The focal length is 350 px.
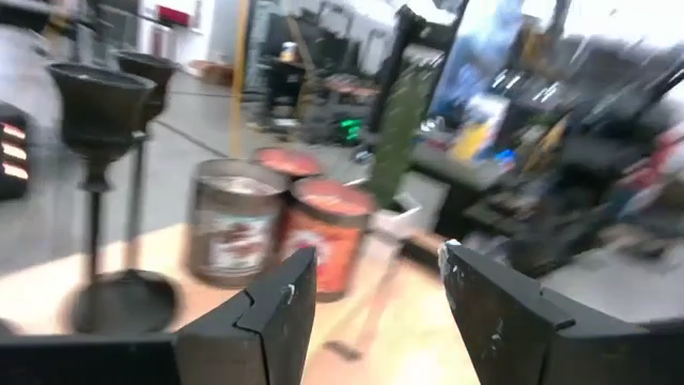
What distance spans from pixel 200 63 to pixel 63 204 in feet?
16.026

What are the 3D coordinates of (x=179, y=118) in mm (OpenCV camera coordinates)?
(-2016, -951, 4193)

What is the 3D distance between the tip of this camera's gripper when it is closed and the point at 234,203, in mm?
175

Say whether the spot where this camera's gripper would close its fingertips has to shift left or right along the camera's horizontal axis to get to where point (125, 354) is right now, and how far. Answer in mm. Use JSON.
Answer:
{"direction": "left", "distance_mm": 33}

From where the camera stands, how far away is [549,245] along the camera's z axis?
39.0cm

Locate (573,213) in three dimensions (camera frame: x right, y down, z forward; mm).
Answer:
(256, 19, 384)

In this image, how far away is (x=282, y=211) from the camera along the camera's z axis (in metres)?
0.297

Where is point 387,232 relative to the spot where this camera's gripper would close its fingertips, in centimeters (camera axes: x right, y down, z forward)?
(6.1, 4.1, 46.8)

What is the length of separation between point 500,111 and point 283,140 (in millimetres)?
3753

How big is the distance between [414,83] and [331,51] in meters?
4.791

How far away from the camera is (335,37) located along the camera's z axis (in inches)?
197.66

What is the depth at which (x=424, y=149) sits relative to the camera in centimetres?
118.8

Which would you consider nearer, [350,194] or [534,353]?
[534,353]

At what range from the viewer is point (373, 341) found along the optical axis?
487mm

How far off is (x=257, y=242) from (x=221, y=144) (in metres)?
3.717

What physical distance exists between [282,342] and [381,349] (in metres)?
0.451

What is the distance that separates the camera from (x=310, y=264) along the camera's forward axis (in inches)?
3.63

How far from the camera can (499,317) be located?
74mm

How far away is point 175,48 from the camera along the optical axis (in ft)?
19.600

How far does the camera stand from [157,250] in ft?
1.006

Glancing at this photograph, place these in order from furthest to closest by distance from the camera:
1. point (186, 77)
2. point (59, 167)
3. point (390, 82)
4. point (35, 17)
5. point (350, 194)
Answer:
point (186, 77) > point (59, 167) > point (35, 17) > point (390, 82) > point (350, 194)

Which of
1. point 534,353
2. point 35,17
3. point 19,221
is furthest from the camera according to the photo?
point 35,17

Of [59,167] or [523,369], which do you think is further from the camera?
[59,167]

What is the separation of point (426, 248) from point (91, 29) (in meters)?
2.666

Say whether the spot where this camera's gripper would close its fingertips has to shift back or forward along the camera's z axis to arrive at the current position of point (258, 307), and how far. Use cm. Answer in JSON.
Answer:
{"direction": "back", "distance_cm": 4.3}

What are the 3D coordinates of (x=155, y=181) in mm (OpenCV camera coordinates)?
(-1428, -114, 2598)

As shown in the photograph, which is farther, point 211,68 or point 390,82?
point 211,68
